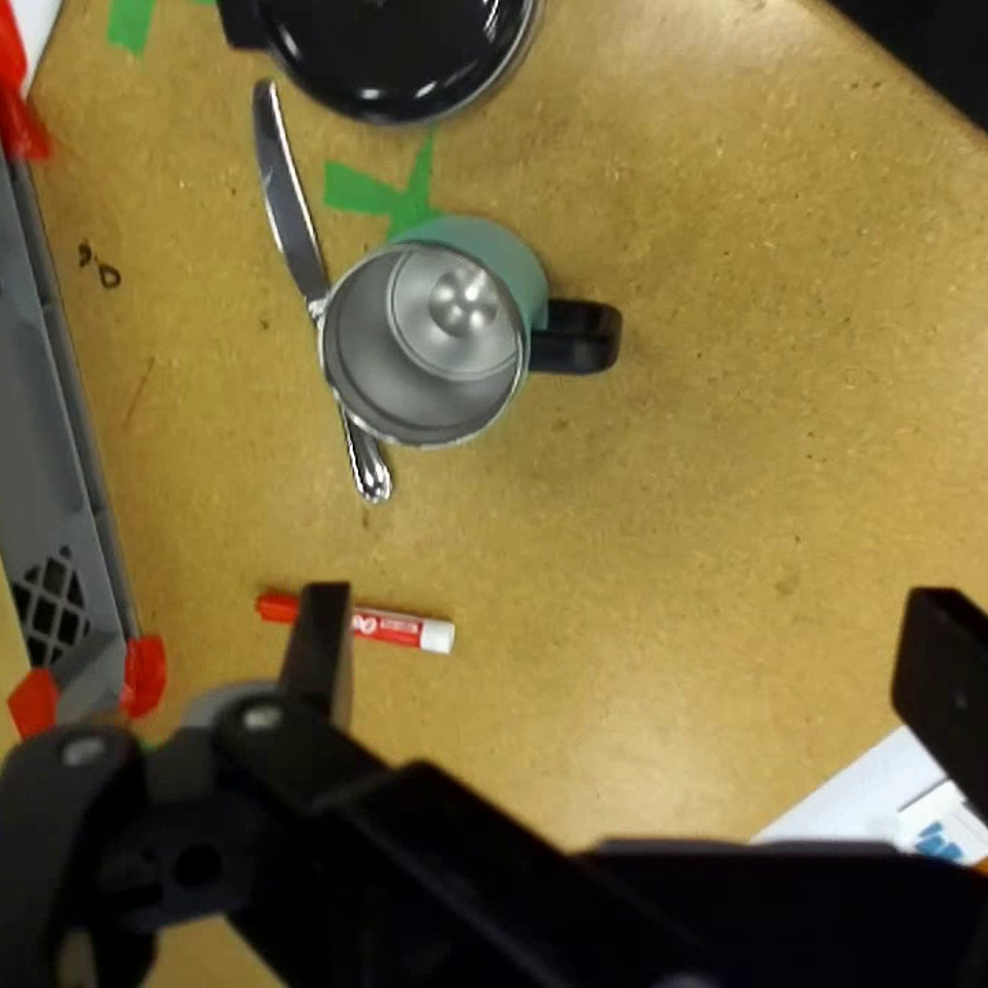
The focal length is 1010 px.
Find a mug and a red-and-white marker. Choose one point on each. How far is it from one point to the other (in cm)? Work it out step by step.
Mug: at (446, 324), depth ~ 48.8 cm
Red-and-white marker: at (421, 633), depth ~ 61.2 cm
Difference across the image ~ 16.7 cm
Depth difference = 61.2 - 48.8 = 12.4 cm
Straight-line distance = sqrt(difference across the image**2 + depth difference**2) = sqrt(16.7**2 + 12.4**2) = 20.8 cm
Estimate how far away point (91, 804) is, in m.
0.099
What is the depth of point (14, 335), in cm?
55.0
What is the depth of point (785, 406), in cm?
51.4
